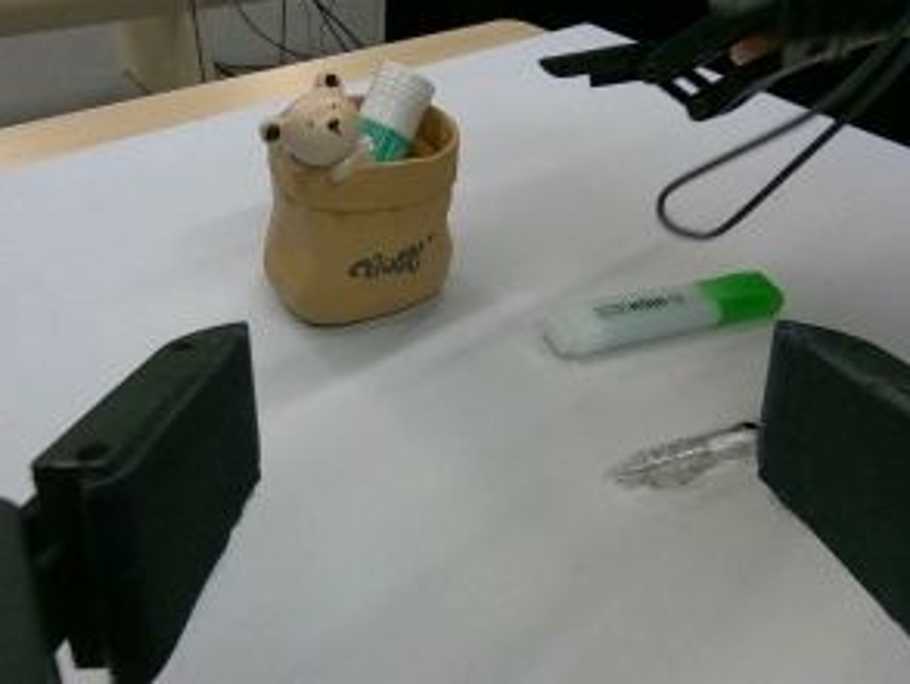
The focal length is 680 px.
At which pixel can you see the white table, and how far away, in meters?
(13, 324), 0.279 m
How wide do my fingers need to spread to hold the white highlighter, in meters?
0.023 m
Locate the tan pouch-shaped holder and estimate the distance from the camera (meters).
(361, 231), 0.265 m
